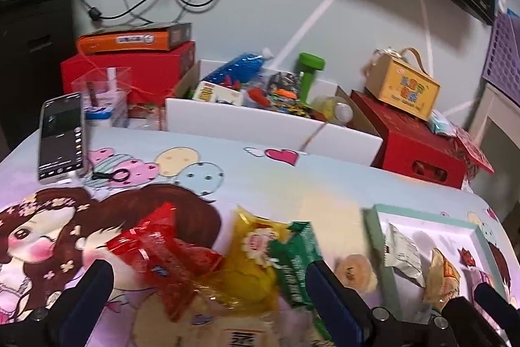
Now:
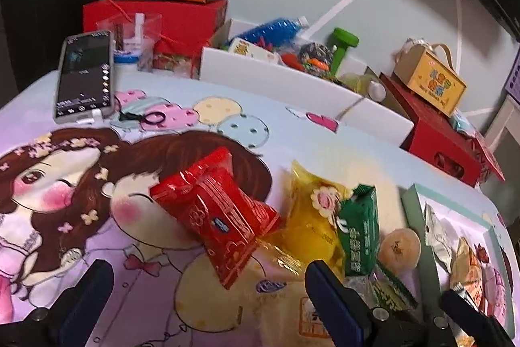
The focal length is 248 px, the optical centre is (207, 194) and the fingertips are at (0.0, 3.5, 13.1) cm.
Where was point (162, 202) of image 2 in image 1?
[118, 254]
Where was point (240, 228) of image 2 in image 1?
[179, 272]
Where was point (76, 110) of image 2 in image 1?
[55, 172]
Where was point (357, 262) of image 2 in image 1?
[296, 294]
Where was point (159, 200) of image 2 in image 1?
[115, 252]
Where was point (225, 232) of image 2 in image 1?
[166, 276]
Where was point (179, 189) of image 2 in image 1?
[128, 244]
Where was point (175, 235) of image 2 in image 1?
[131, 279]
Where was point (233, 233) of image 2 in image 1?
[173, 276]
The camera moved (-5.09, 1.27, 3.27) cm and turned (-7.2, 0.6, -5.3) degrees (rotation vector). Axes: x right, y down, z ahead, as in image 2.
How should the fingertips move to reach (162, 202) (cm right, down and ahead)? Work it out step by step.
Same point in image 1: (118, 254)
Lens distortion: too large to triangulate
Depth by eye ≈ 16.1 cm
Right of the camera = (x - centre x) * depth / focal length = (162 - 207) * 16.1 / 248 = -2.9 cm
Down from the camera = (y - centre y) * depth / focal length = (202 - 194) * 16.1 / 248 = 0.5 cm
Offset = (right, down, depth) - fingertips = (-2.9, 0.5, 16.1) - (0.0, 3.5, 13.1) = (-2.9, -3.0, 3.0) cm
Between the fingers? no
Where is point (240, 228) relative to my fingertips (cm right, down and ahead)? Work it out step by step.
Same point in image 1: (179, 272)
Lens distortion: small
Corrected for the turn = (179, 272) rotated by (7.2, -0.6, 5.3) degrees = (172, 236)
Shift in x = 172 - 240 = -68 px
Pixels from centre = 172 - 207 = -35 px
Depth = (focal length * move right - pixels from centre * move ahead) / shift = (248 * (-5.09) - (-35) * 3.27) / (-68) = (-1262.32 - (-114.45)) / (-68) = -1147.87 / (-68) = 16.9 cm
Right of the camera = (x - centre x) * depth / focal length = (240 - 207) * 16.9 / 248 = 2.2 cm
Down from the camera = (y - centre y) * depth / focal length = (228 - 194) * 16.9 / 248 = 2.3 cm
Offset = (right, down, depth) - fingertips = (2.2, 2.3, 16.9) - (0.0, 3.5, 13.1) = (2.2, -1.2, 3.8) cm
Between the fingers? no
